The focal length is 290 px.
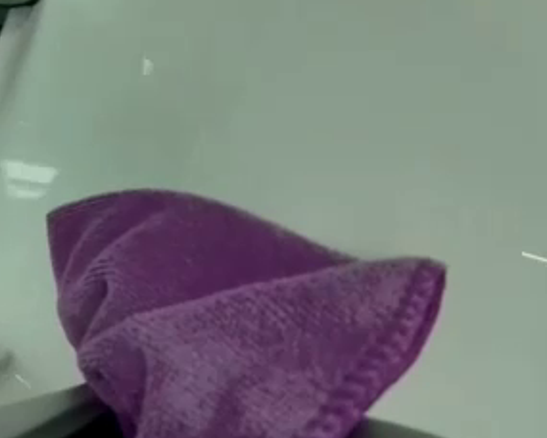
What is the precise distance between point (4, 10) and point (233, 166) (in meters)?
0.221

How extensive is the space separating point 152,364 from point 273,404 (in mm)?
33

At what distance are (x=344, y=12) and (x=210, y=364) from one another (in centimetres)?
12.3

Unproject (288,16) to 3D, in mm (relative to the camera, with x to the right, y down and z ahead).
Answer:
(11, -78, 105)

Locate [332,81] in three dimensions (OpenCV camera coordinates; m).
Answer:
(0.022, -0.047, 0.101)

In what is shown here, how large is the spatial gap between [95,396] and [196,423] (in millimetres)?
33

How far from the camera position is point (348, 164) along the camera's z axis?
10.0 centimetres

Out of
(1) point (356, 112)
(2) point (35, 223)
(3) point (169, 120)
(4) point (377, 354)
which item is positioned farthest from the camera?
(2) point (35, 223)

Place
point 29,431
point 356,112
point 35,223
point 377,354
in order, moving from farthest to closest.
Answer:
point 35,223
point 356,112
point 377,354
point 29,431

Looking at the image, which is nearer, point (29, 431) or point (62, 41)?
point (29, 431)

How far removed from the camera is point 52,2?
134mm

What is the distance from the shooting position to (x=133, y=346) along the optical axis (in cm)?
6.9

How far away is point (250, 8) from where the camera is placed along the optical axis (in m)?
0.110

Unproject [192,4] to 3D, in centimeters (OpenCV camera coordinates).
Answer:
(-3.0, -10.2, 11.9)

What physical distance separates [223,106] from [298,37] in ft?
0.128

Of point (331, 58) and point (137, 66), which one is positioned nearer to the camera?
point (331, 58)

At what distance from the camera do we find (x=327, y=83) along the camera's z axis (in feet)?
0.334

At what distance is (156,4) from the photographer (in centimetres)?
12.4

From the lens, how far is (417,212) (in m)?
0.093

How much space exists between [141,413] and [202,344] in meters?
0.027

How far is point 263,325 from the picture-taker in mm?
77

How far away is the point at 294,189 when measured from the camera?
0.106m

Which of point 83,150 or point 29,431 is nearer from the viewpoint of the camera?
point 29,431
